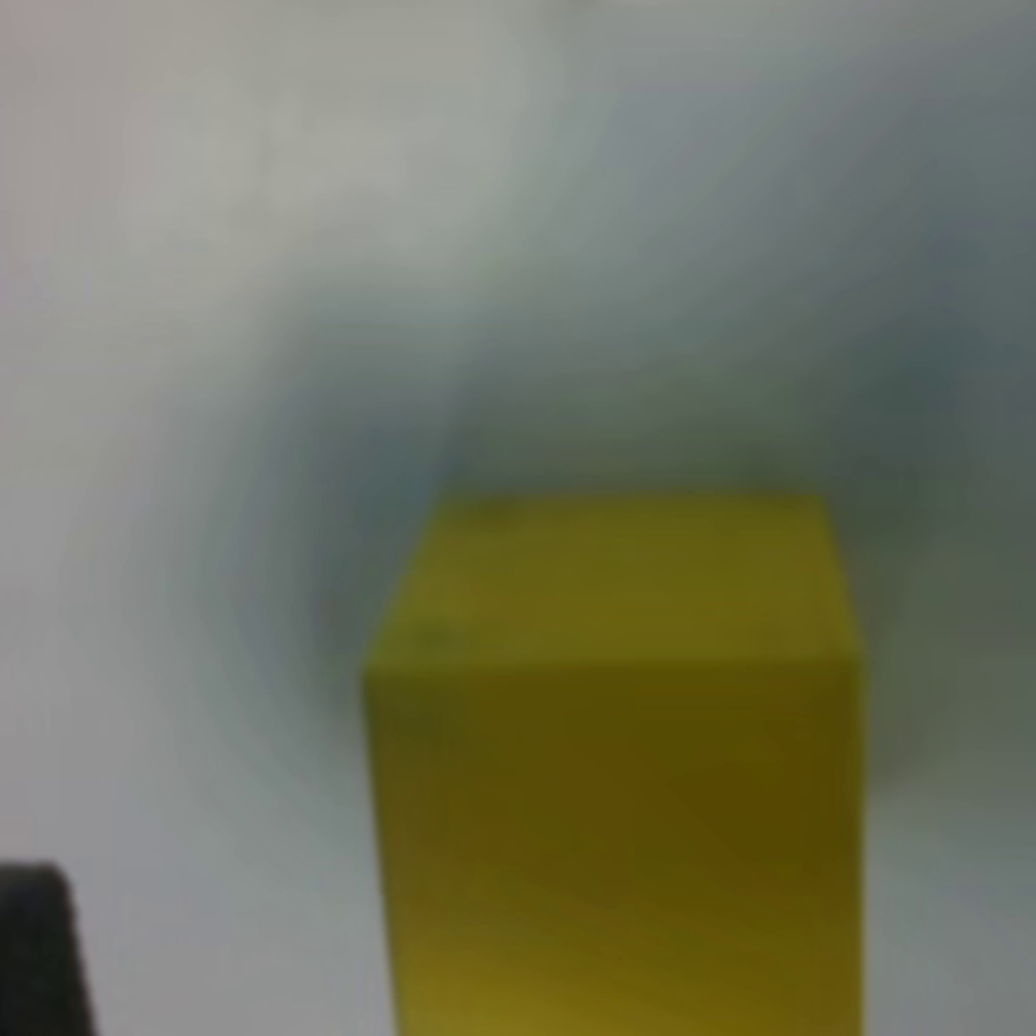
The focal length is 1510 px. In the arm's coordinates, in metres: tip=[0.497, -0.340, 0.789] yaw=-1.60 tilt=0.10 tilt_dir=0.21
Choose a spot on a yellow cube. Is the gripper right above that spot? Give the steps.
Yellow cube: at (623, 776)
Going straight down, the gripper lands at: (688, 918)
Error right in the picture ≈ -0.005 m
Error up in the picture ≈ 0.012 m
Picture right, in the arm's axes = (cos(yaw), sin(yaw)) = (cos(-1.60), sin(-1.60)) = (-0.029, -1.000)
Picture up, in the arm's axes = (-sin(yaw), cos(yaw)) = (1.000, -0.029)
Move = error right × picture right + error up × picture up = -0.005 × (-0.029, -1.000) + 0.012 × (1.000, -0.029) = (0.012, 0.005) m
Goal = tip + move = (0.497, -0.340) + (0.012, 0.005) = (0.509, -0.335) m
Length of the move = √(0.012² + 0.005²) = 0.013 m
Lined up (within 0.02 m)? 0.013 < 0.02, so yes
